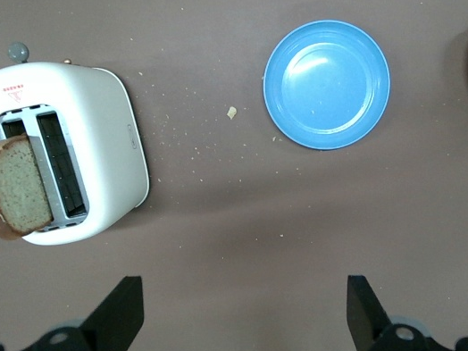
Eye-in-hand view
If the gripper shifted slightly right, as seen from its camera, would its distance to the toaster become smaller or larger?
larger
If the toaster were removed, would the number of items to the right of the gripper, from the camera's view, go down?
no
If the robot turned its wrist camera as little as possible so that the blue plate at [328, 77] ended up dead centre, would it turn left or right?
right
